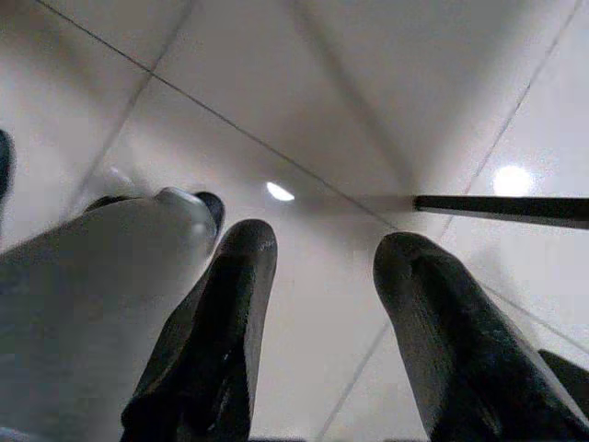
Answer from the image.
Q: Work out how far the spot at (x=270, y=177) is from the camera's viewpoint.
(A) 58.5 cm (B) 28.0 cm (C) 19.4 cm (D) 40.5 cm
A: A
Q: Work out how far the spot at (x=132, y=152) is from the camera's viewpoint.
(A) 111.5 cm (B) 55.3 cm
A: B
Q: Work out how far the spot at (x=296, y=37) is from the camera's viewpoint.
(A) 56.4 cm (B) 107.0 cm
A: A
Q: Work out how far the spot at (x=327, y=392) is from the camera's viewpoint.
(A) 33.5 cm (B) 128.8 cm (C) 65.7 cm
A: C
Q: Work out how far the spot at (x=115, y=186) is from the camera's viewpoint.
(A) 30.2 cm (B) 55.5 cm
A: B
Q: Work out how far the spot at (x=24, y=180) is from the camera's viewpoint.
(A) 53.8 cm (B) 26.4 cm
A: A
